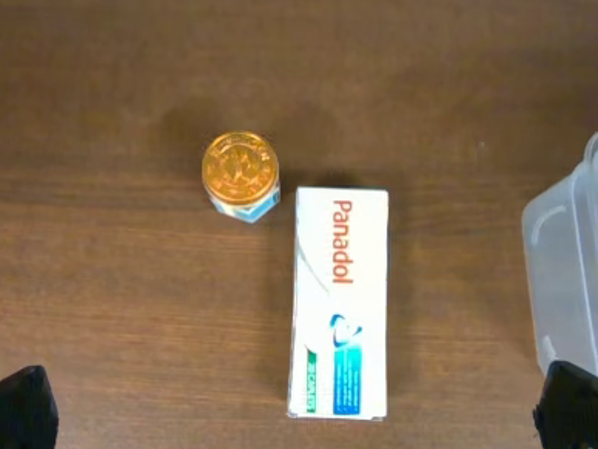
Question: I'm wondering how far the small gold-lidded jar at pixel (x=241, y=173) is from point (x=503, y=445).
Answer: Approximately 0.206 metres

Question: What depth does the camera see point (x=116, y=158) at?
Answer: Approximately 0.310 metres

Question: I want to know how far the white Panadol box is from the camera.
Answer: Approximately 0.263 metres

